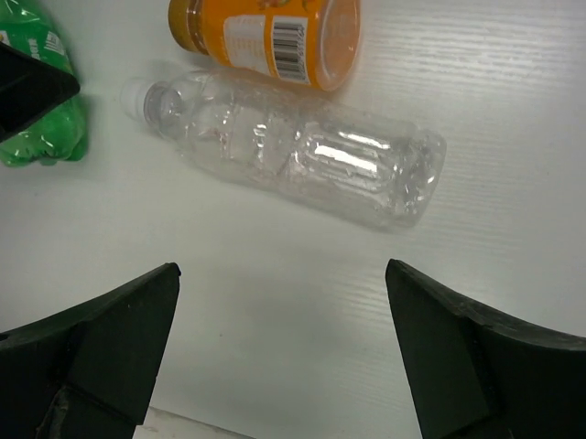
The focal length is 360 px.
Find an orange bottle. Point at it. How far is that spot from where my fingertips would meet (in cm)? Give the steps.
Where the fingertips would meet: at (282, 269), depth: about 14.9 cm
Orange bottle: at (265, 27), depth: about 19.3 cm
Forward = object depth - fingertip depth = 19.3 - 14.9 = 4.4 cm
Right of the fingertips: about -1.0 cm
Down from the fingertips: about -12.4 cm
Straight-line distance = sqrt(forward^2 + right^2 + down^2) = sqrt(4.4^2 + (-1.0)^2 + (-12.4)^2) = 13.2 cm
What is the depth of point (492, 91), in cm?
23.1
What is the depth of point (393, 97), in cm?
24.6
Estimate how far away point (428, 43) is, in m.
0.235
